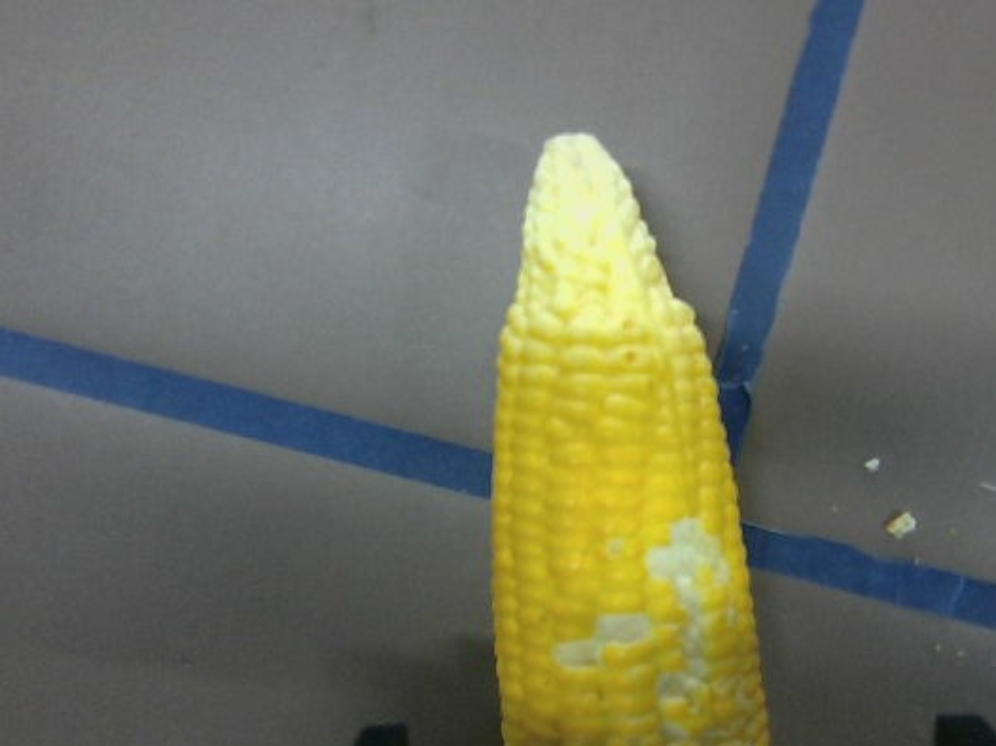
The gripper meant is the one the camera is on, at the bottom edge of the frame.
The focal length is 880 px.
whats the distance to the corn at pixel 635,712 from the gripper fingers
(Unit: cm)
Around 2.2 centimeters, I'd say.
